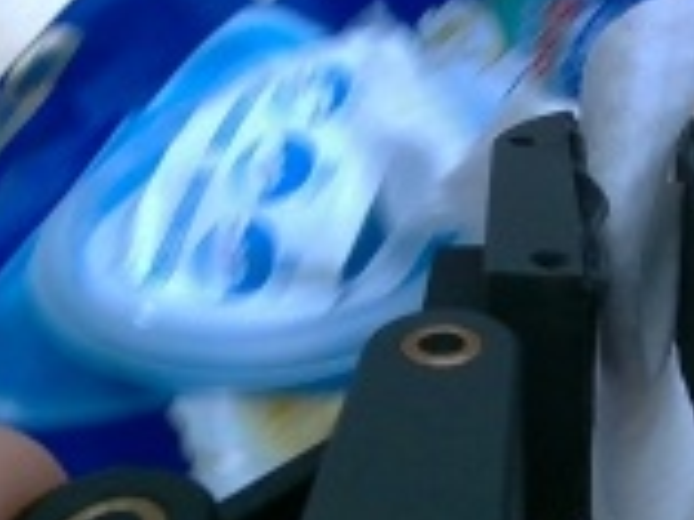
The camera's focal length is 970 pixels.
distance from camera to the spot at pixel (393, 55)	17.7 centimeters
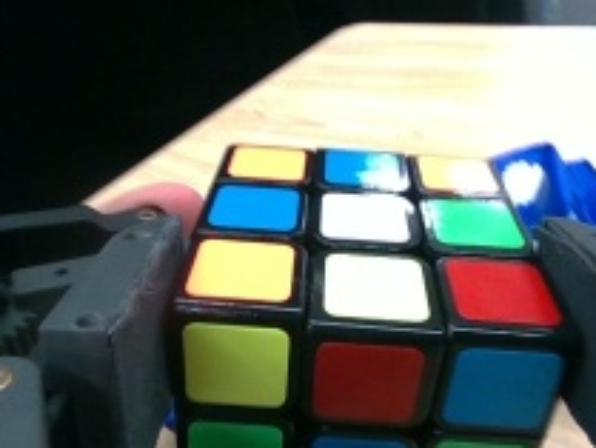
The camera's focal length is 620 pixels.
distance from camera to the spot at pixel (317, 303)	7.8 centimeters
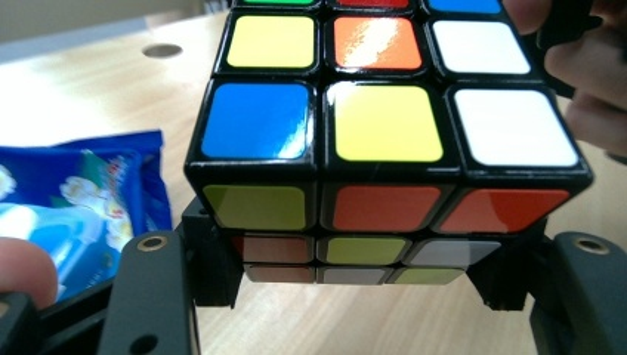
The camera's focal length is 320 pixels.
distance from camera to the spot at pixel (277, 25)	6.8 centimeters
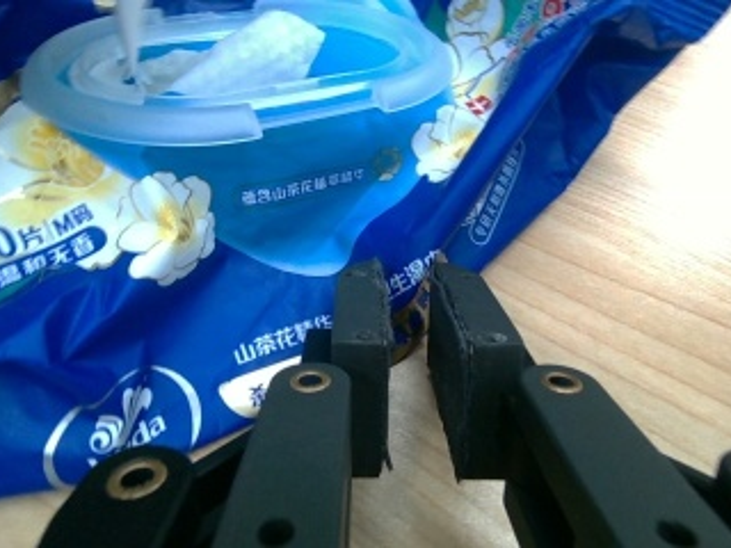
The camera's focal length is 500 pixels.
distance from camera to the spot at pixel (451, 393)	7.7 centimeters
